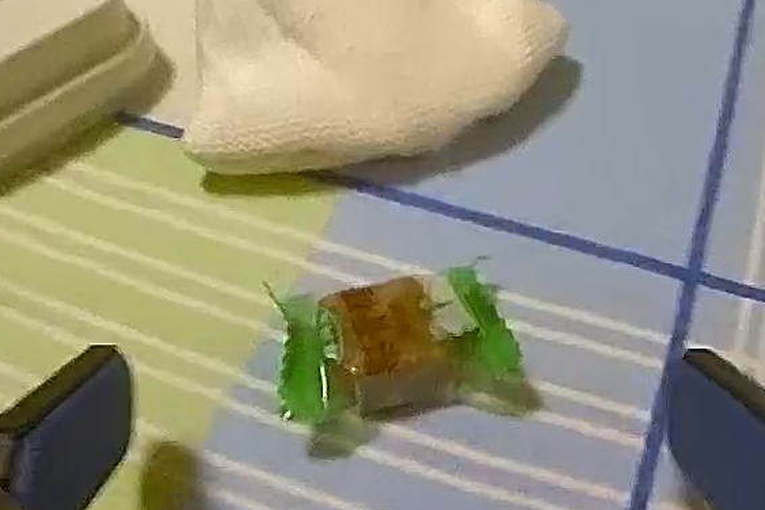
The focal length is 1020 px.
- Compute the norm of the vector from the cloth at x=366, y=6 to the snack packet at x=396, y=342. Tell me briefly.
- Just about 7.7 cm.
- What's the grasp width for the snack packet at x=396, y=342? Tell me briefly.
- About 2.3 cm, judging by the image.
- Sanity check: how long is the snack packet at x=396, y=342 really? Answer in a sentence.
- I'd guess 4.0 cm.
